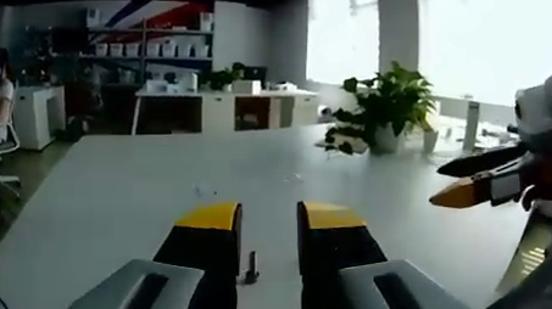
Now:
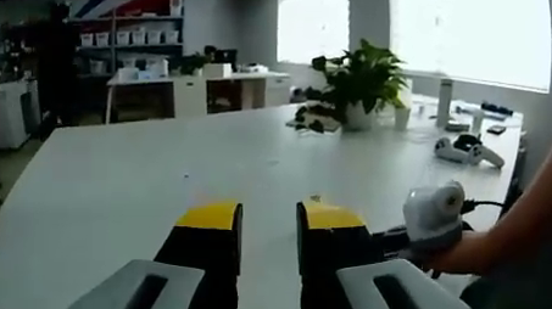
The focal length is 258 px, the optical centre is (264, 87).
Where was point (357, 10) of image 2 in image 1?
[387, 30]
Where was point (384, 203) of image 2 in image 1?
[407, 225]
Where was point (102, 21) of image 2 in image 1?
[133, 32]
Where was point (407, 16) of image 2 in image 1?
[436, 36]
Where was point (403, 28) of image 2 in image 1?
[433, 50]
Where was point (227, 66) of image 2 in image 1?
[256, 83]
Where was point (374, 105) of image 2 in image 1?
[403, 127]
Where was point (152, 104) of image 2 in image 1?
[180, 117]
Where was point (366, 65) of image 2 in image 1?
[396, 87]
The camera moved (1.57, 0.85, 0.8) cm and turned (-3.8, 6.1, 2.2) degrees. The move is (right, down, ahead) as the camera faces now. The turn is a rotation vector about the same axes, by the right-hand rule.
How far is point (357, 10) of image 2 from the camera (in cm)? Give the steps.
Match in image 1: (387, 30)
Lens distortion: too large to triangulate
Depth ≈ 284.4 cm
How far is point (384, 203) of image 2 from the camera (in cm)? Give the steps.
Match in image 1: (407, 225)
Lens distortion: too large to triangulate
Depth ≈ 44.1 cm
